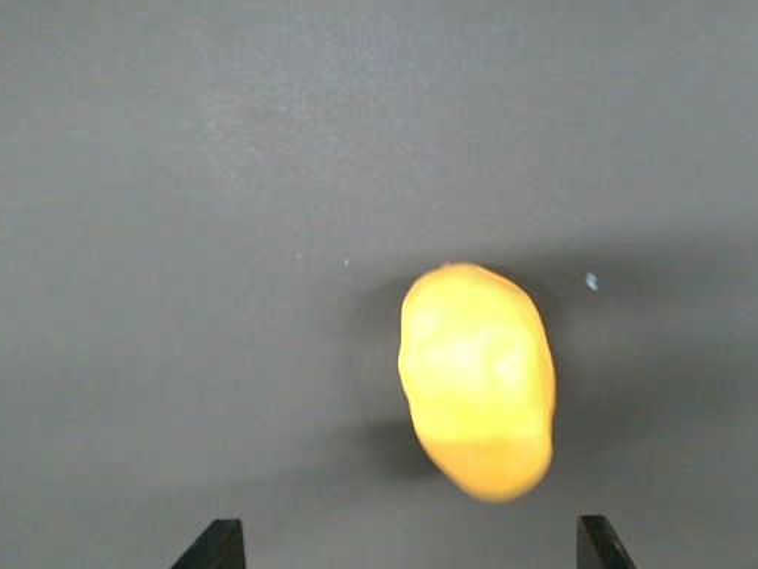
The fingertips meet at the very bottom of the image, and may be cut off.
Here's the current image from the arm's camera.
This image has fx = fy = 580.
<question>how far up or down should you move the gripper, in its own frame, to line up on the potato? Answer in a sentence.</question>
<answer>According to the wrist camera, the potato sits relative to the claw's center line at 4.4 centimetres up.</answer>
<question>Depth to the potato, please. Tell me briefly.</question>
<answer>From the lens, the potato is about 20.2 centimetres away.</answer>
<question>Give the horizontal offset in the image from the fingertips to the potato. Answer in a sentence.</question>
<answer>The left/right gap between the gripper fingers and the potato measures 2.1 centimetres right.</answer>
